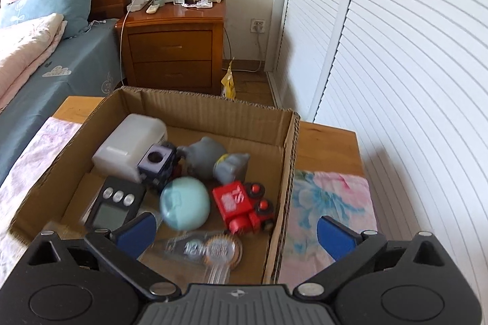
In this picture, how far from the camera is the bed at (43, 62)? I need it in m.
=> 0.697 meters
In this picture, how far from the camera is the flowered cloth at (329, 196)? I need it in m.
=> 0.299 meters
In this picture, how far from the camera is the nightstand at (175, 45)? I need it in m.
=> 0.981 meters
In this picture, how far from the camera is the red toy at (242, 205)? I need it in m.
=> 0.232 meters
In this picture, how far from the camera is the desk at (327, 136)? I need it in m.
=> 0.378 meters
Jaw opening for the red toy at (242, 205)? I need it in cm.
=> 4.6 centimeters
